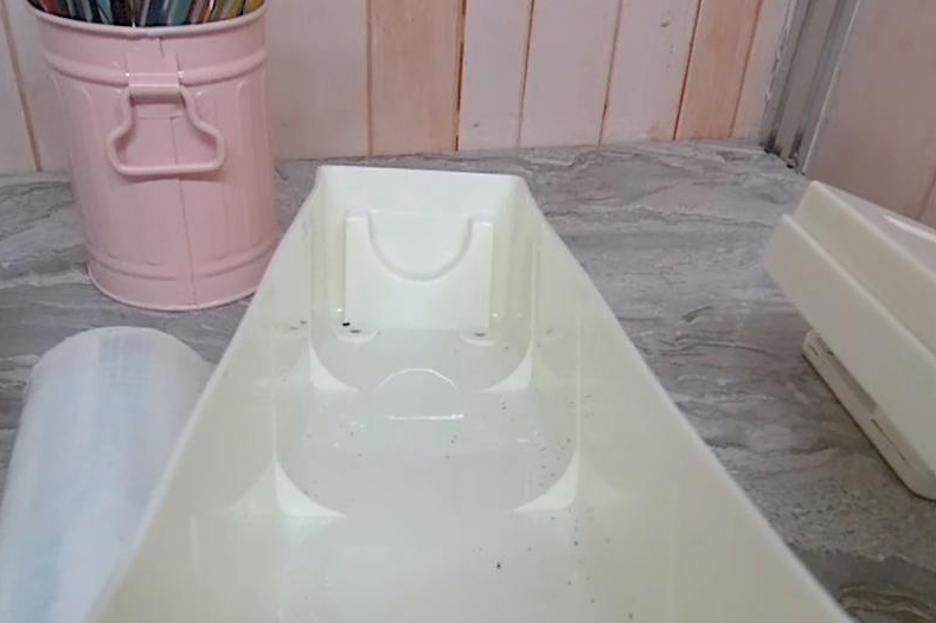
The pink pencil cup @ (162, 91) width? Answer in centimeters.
It's about 7.9 centimeters across.

